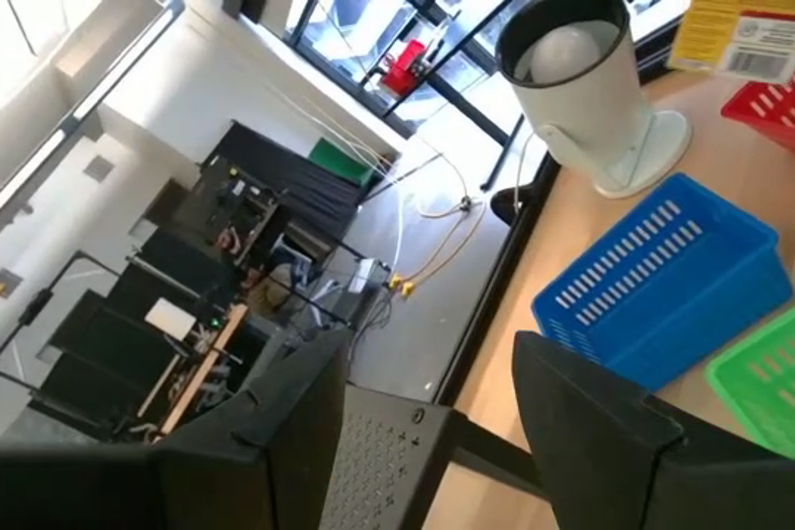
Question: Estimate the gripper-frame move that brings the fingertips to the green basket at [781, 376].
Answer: right by 194 millimetres, then down by 79 millimetres, then forward by 114 millimetres

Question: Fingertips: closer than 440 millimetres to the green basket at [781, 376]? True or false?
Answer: true

